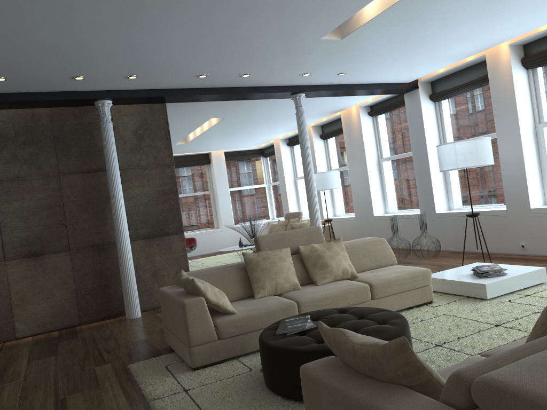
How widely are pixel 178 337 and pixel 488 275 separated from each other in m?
3.18

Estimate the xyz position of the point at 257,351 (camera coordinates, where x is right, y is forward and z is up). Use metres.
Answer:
(-0.14, 4.08, -1.26)

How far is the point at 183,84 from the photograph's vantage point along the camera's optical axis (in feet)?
20.9

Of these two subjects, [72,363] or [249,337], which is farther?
[72,363]

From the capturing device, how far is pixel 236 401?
309cm

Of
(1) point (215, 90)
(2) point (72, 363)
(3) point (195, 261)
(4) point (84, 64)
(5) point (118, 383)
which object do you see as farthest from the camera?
(3) point (195, 261)

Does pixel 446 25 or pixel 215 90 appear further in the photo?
pixel 215 90

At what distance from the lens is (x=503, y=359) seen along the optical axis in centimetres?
149

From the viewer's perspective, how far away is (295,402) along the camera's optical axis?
2945 millimetres

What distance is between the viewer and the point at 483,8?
16.5 feet

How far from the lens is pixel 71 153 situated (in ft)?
20.7

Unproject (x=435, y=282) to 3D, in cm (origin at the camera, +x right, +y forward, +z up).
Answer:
(179, 526, -86)

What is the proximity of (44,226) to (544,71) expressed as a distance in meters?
7.10

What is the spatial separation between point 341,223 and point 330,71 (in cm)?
503

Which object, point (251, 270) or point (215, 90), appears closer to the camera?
point (251, 270)

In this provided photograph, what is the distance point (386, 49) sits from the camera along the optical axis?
606 cm

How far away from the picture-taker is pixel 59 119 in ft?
20.6

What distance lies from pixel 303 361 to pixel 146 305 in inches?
167

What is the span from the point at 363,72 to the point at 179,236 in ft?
11.9

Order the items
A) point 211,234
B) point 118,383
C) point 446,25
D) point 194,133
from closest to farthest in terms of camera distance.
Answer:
point 118,383, point 446,25, point 194,133, point 211,234

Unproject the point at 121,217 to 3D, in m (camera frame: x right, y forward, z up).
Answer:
(-2.00, 6.24, -0.17)

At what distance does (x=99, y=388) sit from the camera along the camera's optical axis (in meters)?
3.75

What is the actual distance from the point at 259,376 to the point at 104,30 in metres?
3.23
